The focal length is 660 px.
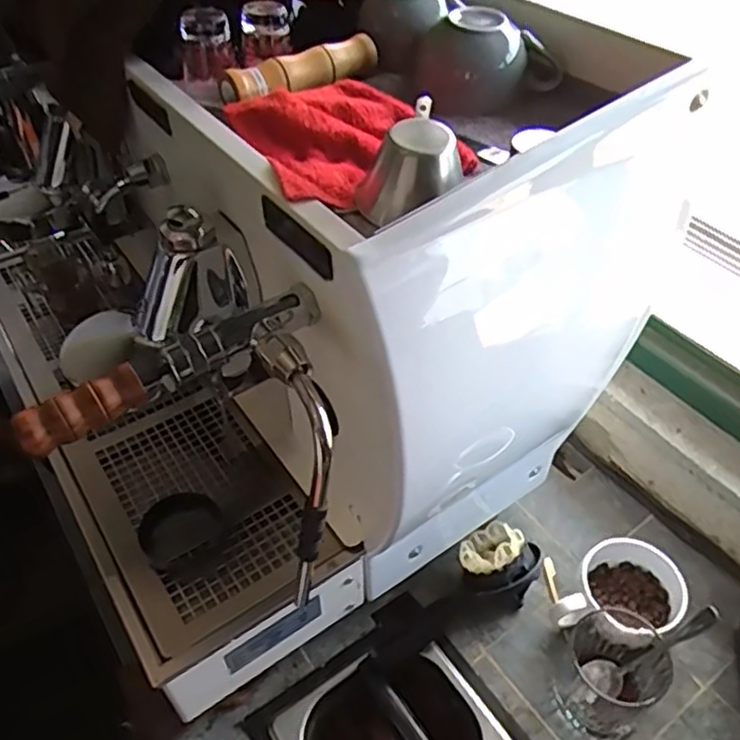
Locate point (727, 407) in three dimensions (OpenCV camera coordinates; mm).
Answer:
(392, 41, 721)

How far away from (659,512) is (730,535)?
7.7cm

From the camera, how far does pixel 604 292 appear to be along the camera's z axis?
1.819ft

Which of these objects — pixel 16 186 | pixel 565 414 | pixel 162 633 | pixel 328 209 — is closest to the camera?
pixel 328 209

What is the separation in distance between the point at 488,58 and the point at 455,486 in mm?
349

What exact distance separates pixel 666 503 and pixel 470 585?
11.14 inches

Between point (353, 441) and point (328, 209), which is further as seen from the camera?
point (353, 441)

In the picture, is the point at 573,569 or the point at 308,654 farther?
the point at 573,569

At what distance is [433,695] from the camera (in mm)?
640

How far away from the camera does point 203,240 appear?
46.5 centimetres

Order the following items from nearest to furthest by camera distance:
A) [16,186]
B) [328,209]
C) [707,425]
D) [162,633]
[328,209]
[162,633]
[16,186]
[707,425]

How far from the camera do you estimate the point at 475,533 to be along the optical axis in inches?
27.65

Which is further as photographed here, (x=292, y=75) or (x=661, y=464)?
(x=661, y=464)

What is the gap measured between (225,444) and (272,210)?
0.29 meters

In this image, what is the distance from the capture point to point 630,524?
2.520 ft

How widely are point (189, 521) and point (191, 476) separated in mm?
65

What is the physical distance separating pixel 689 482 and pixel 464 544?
272 mm

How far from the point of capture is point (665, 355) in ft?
2.40

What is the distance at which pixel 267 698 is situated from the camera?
0.63m

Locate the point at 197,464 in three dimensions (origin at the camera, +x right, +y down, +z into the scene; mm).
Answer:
(-167, 91, 636)

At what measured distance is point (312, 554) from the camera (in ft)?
1.33

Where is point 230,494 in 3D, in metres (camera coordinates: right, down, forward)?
(-0.128, 0.114, 0.602)

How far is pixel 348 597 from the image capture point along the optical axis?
59.9 cm
